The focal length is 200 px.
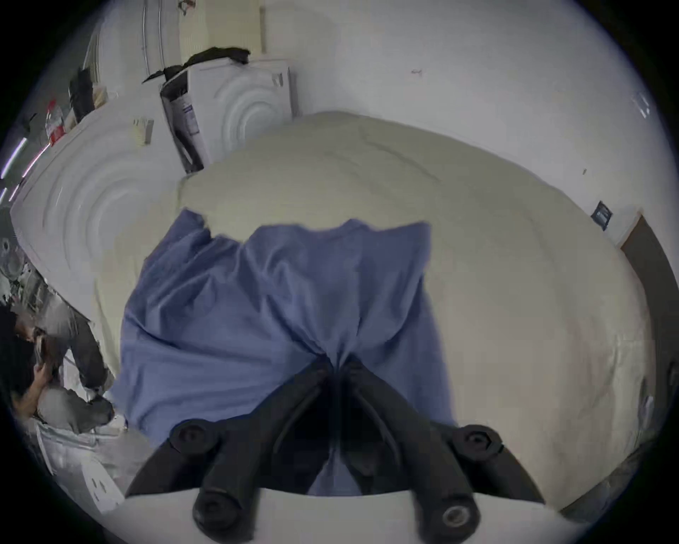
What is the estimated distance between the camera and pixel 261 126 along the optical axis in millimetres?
681

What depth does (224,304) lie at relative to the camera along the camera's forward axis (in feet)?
0.585

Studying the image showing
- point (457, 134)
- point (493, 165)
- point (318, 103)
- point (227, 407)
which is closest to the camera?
point (227, 407)

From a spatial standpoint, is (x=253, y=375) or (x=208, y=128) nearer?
(x=253, y=375)

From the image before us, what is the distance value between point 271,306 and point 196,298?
0.094 metres

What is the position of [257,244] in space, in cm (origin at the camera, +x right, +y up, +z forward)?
(-9.4, 3.3, 21.4)

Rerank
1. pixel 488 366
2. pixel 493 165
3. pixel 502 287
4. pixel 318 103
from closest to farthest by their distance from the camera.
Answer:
1. pixel 488 366
2. pixel 502 287
3. pixel 493 165
4. pixel 318 103

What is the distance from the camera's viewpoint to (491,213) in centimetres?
29.8

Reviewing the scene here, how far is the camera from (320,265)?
20.0 cm

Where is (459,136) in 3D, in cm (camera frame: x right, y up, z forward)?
(55.4, 63.7, 68.4)

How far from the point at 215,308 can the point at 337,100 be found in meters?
1.115

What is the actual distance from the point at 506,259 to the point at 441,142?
563 mm

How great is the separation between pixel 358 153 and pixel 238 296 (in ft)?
1.368

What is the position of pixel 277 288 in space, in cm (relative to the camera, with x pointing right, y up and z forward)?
(-6.0, -1.5, 18.5)

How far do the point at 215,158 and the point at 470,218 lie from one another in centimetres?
79.3

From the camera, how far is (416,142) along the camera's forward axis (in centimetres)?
51.4

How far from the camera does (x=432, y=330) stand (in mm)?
172

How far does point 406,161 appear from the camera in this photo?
401 mm

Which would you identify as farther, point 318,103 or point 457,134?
point 318,103

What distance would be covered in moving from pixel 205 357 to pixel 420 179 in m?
0.432

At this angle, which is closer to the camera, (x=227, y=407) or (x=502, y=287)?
(x=227, y=407)

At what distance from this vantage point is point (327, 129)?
564 mm

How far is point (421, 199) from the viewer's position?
1.002ft
